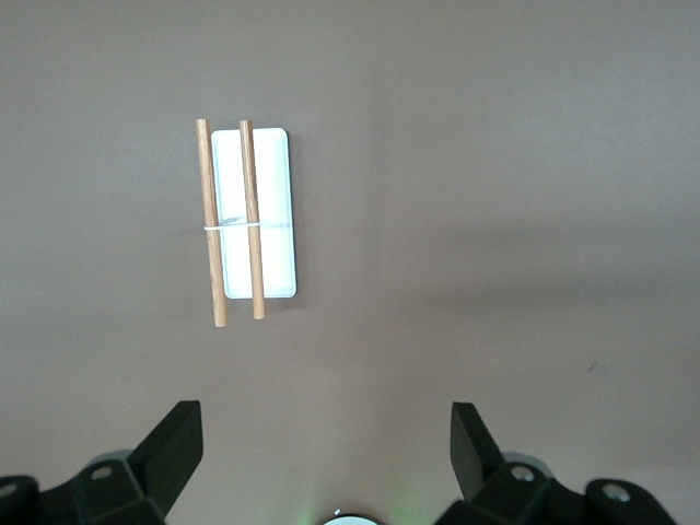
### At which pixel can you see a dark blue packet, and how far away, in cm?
I don't see any dark blue packet in this image.

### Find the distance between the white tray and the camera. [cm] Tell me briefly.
Somewhere near 61.1 centimetres.

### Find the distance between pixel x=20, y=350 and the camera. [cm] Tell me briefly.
66.4 centimetres from the camera.

